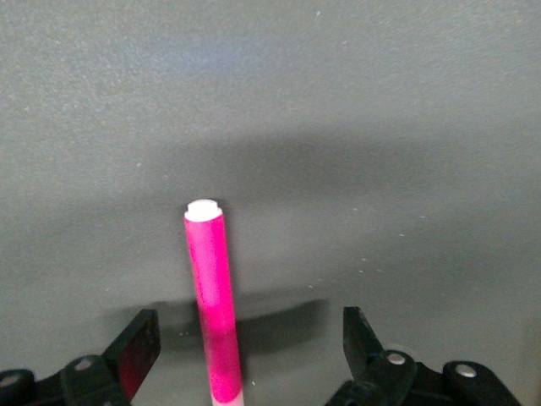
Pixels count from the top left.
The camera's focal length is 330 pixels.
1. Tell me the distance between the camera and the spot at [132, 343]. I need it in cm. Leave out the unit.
12.4
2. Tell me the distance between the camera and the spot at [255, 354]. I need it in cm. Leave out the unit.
16.2
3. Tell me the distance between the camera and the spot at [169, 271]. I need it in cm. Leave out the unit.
14.5
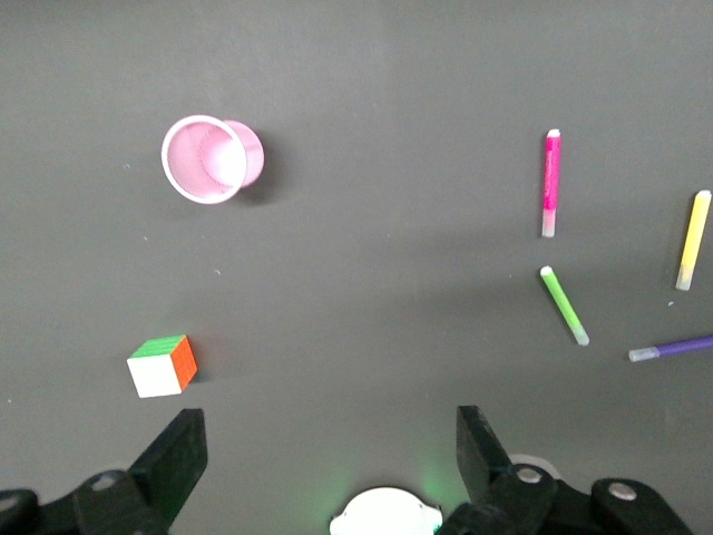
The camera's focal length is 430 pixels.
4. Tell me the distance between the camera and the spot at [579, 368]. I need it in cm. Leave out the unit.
62.8
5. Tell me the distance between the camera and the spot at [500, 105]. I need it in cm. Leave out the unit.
51.6
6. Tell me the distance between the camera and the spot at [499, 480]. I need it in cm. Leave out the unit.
10.6
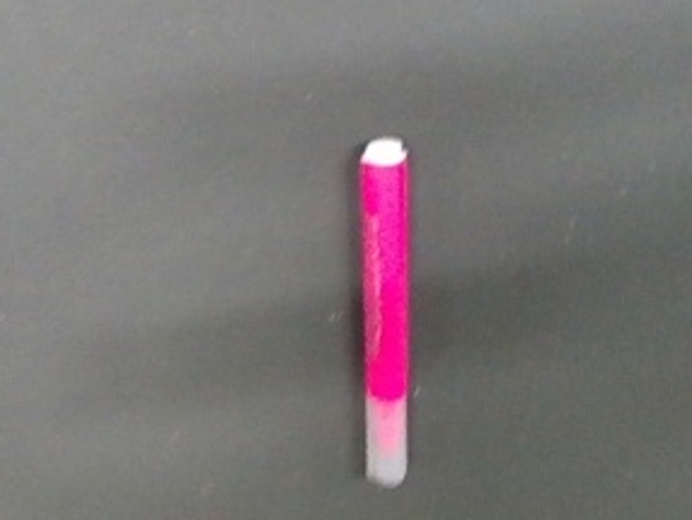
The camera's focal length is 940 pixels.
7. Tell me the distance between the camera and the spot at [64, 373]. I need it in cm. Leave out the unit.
33.6
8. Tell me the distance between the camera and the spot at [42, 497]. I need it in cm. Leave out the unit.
35.0
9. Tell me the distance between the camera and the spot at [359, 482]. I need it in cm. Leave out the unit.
37.4
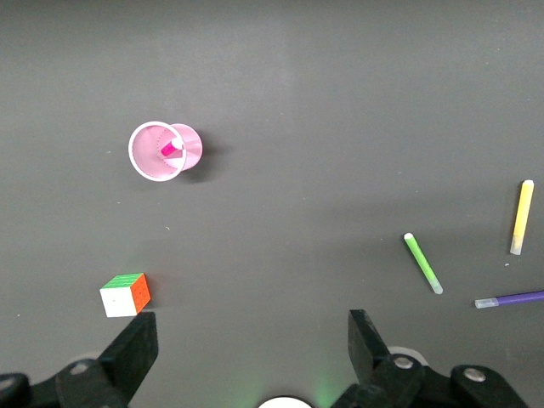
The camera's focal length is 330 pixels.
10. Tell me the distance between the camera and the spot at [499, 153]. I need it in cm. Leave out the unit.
54.2
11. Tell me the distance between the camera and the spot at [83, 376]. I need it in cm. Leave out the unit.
10.1
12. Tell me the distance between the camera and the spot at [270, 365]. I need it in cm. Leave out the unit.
68.7
